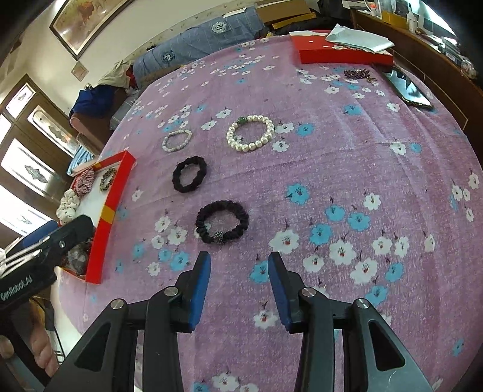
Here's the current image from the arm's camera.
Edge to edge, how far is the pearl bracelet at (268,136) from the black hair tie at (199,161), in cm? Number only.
4.0
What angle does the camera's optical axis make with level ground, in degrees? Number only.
56
